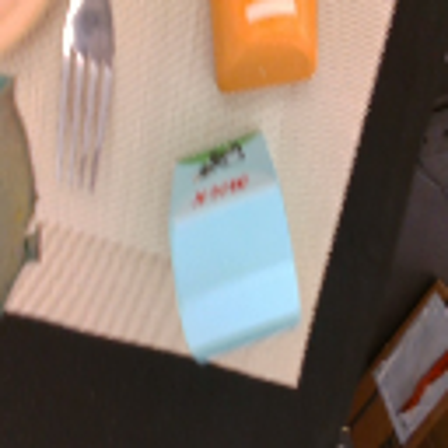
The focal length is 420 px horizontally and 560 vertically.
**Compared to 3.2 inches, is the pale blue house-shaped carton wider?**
no

